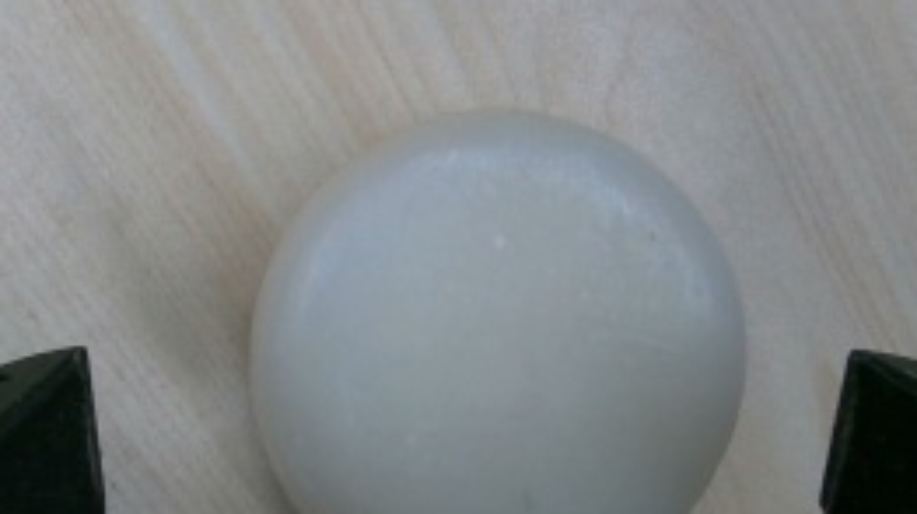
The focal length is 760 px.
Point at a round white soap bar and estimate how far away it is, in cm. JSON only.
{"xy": [498, 354], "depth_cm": 9.5}
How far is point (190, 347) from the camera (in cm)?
12.7
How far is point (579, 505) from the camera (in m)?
0.10
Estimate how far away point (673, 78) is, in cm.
12.5
